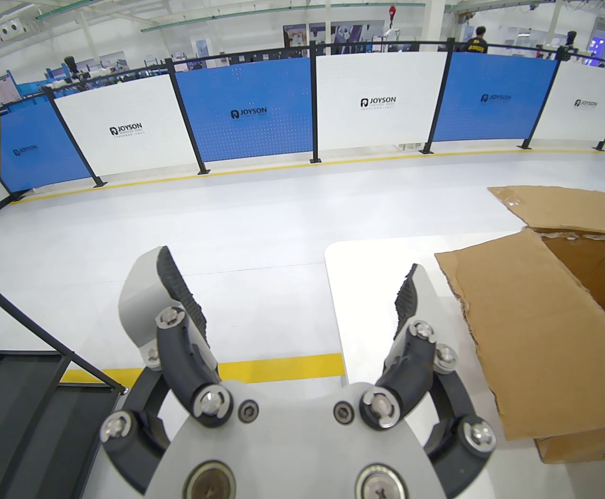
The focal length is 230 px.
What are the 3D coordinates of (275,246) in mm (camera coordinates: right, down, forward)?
(-111, -45, 1566)

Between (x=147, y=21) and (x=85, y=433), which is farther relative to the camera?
(x=147, y=21)

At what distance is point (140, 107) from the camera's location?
7.372 ft

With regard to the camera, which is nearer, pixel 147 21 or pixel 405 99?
pixel 405 99

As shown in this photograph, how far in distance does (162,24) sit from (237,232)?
8072 millimetres

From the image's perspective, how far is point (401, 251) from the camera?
534 mm

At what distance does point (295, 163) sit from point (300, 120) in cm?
45.7

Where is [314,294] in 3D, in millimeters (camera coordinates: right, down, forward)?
(127, 227, 1251)

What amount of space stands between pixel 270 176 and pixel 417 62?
1.873 m

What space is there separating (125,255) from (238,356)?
121.7 centimetres

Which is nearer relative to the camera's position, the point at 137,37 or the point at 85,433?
the point at 85,433

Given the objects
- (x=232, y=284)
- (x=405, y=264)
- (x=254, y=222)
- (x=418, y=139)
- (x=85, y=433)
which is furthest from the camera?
(x=418, y=139)

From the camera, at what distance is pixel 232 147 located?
2.556 metres

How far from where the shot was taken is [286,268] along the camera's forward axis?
140.9 cm

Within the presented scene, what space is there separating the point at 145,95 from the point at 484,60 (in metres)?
3.506

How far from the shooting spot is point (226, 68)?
6.919 ft

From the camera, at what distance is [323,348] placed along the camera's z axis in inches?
40.44

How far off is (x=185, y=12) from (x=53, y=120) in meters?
6.522

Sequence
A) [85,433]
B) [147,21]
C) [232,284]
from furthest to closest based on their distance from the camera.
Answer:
[147,21], [232,284], [85,433]

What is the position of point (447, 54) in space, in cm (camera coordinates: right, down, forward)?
(157.0, -199.8, 209.1)

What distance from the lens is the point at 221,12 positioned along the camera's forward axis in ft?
20.412

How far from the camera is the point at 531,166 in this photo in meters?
2.315

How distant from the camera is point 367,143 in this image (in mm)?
2610
